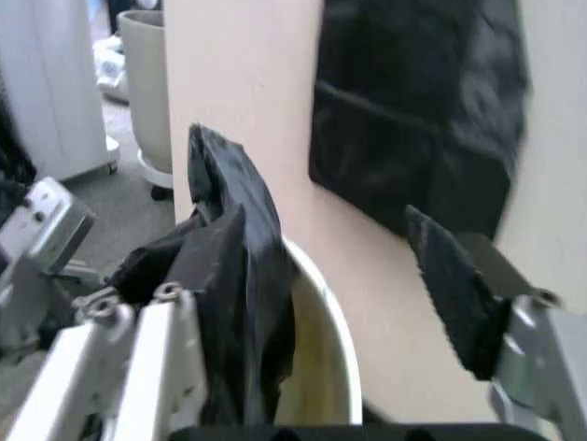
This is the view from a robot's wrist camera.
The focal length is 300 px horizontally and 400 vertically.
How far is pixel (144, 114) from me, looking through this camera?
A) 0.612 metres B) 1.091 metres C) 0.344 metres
B) 1.091 metres

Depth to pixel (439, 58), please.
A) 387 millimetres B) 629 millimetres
A) 387 millimetres

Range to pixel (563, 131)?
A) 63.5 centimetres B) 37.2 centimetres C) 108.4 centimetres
B) 37.2 centimetres

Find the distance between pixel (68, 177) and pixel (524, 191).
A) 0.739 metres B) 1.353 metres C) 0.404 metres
B) 1.353 metres

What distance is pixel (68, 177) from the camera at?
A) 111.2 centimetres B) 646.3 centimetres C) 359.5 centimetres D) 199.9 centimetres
A) 111.2 centimetres

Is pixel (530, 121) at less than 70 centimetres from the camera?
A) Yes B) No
A) Yes

